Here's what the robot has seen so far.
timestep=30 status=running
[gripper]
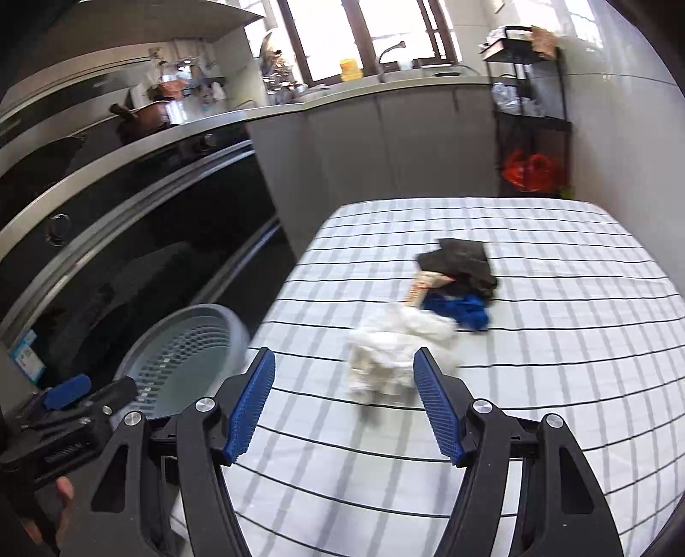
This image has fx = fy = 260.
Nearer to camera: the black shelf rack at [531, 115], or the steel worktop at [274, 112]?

the black shelf rack

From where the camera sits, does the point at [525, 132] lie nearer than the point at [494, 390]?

no

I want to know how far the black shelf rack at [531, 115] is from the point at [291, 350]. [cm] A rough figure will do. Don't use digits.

ninety-nine centimetres

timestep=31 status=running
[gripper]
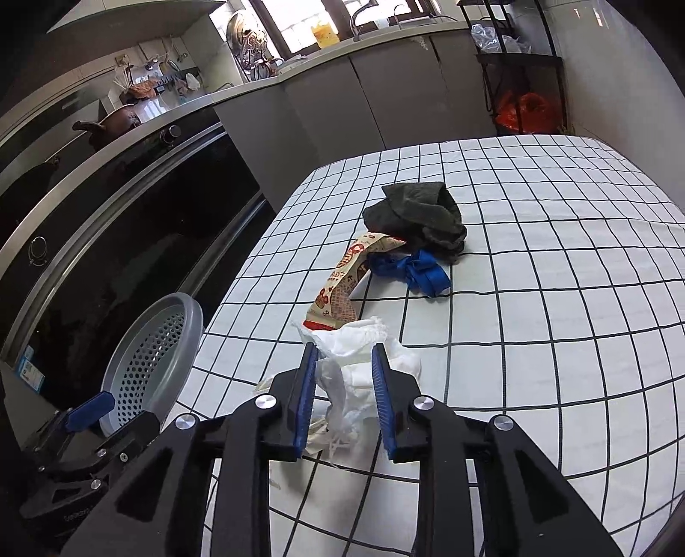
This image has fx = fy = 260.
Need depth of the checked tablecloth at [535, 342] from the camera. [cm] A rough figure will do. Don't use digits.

fourteen centimetres

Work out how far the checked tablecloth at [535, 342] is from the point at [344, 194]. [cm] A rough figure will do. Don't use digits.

thirty-six centimetres

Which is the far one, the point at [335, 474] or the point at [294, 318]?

the point at [294, 318]

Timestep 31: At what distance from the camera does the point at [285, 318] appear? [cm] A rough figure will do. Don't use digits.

twenty-six centimetres

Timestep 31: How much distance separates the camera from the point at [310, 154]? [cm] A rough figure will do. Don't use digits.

one hundred sixteen centimetres

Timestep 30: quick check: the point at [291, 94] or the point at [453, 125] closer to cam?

the point at [453, 125]

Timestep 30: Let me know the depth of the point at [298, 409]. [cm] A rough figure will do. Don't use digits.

twenty-four centimetres

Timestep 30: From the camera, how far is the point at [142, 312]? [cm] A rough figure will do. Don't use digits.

forty-three centimetres

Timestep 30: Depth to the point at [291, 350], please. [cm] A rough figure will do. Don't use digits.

thirty centimetres

